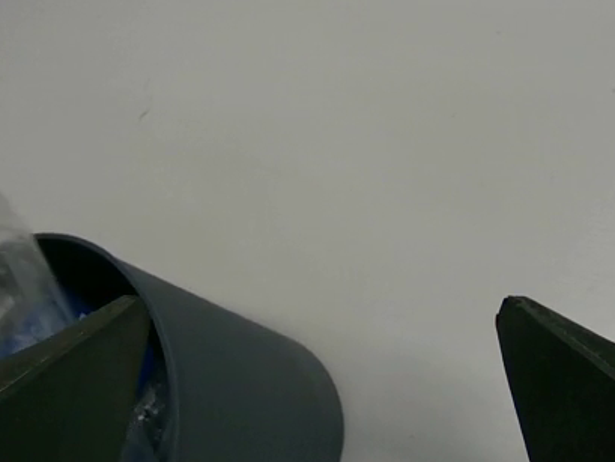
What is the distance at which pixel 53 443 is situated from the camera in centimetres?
10.0

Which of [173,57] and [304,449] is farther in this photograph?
[173,57]

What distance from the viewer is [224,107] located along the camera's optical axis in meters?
0.599

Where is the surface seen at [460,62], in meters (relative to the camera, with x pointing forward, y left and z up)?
(0.505, -0.133, 0.146)

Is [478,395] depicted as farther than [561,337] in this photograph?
Yes

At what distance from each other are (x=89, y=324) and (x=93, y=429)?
0.021 metres

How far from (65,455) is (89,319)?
0.098 ft

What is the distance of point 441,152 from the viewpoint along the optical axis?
488 mm

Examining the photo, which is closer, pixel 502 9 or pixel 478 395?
pixel 478 395

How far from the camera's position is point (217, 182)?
22.59 inches

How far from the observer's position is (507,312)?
143mm

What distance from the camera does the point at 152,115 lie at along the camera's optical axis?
63.7cm

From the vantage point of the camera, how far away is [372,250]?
1.598 feet

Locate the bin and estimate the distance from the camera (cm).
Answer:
[247,413], 30.0 cm

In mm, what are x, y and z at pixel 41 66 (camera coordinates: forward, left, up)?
(742, 330, 204)

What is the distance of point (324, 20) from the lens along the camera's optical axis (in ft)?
1.902

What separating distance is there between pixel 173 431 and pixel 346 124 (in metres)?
0.355

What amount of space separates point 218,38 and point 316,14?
0.113 metres
